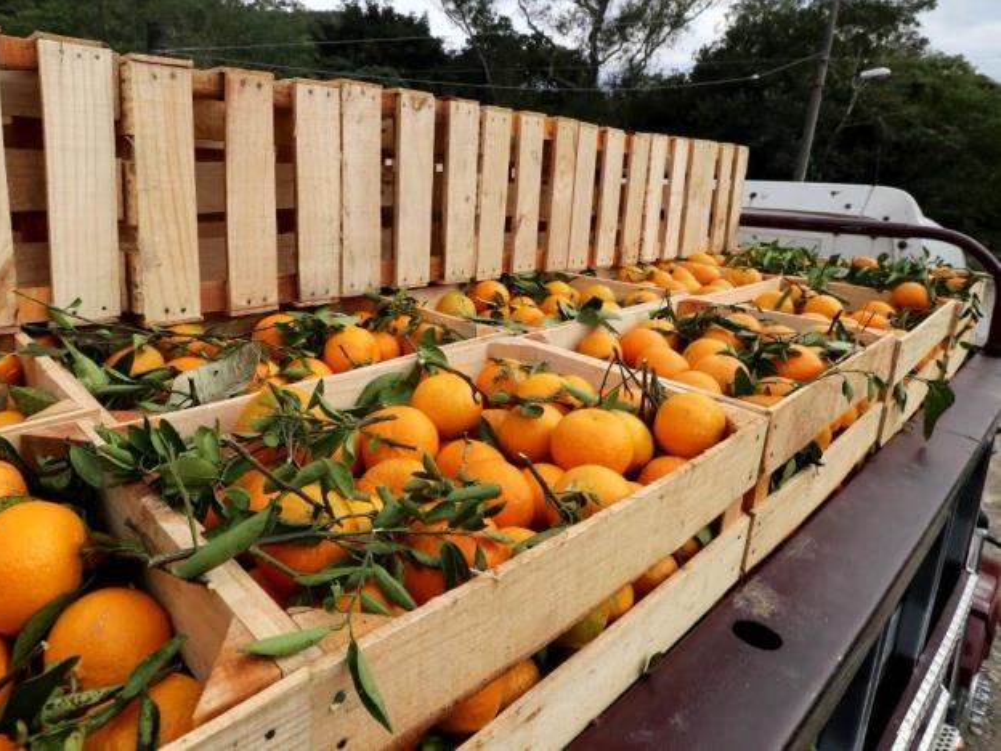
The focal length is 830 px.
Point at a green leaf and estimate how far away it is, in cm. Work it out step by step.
Pixel: (225, 546)
Endpoints: (175, 575), (273, 514)
Size in pixels = √((273 - 175)² + (575 - 514)²) = 115 px
Actual size ≈ 7.0 cm
Depth = focal length · actual size / size in pixels = 830 · 7.0 / 115 = 50.5 cm
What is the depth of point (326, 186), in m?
1.194
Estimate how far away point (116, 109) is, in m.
0.984
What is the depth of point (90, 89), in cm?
94.9
